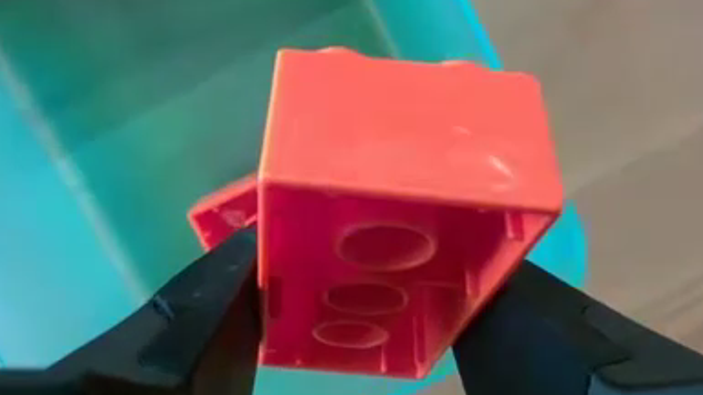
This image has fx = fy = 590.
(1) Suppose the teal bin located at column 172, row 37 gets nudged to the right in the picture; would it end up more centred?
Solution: yes
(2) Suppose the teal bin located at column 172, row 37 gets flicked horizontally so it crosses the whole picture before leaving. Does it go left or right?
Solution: right
